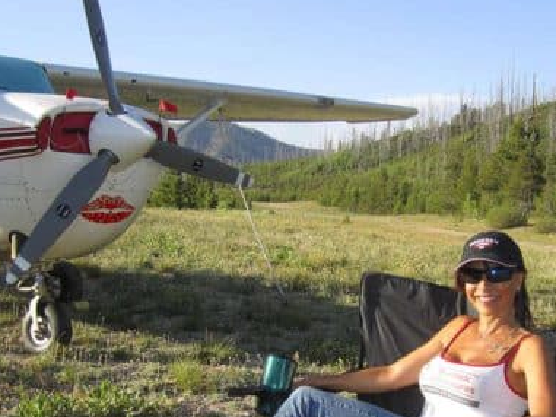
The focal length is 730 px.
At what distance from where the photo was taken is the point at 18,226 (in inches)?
239

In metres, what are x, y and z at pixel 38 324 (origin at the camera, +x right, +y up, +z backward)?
(-2.06, -1.00, -6.33)

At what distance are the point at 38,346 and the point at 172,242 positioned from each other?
9.65 m

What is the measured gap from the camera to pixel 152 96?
1058 centimetres

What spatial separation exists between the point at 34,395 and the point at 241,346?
236 centimetres

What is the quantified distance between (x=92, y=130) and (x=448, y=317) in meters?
3.38

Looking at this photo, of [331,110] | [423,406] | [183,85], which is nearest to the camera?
[423,406]

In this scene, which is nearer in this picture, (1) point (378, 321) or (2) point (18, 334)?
(1) point (378, 321)

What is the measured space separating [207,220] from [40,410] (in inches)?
894

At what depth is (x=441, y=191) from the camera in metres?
66.3

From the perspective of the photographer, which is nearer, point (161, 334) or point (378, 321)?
point (378, 321)

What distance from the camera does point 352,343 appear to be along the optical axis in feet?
22.9

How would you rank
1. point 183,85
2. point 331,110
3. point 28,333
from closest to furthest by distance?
point 28,333 → point 183,85 → point 331,110

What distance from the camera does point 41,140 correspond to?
230 inches

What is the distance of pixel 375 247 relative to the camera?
1872 centimetres

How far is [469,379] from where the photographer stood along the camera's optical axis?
2866 millimetres

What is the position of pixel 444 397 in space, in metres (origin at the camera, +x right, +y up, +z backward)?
(0.68, -0.77, -2.94)

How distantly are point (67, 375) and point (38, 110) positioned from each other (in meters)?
2.09

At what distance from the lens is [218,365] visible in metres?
6.08

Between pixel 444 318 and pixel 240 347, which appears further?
pixel 240 347

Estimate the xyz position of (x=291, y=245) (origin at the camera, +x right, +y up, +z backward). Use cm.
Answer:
(33, -92, -1792)

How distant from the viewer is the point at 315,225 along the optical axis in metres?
30.8

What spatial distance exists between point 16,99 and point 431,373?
436 cm
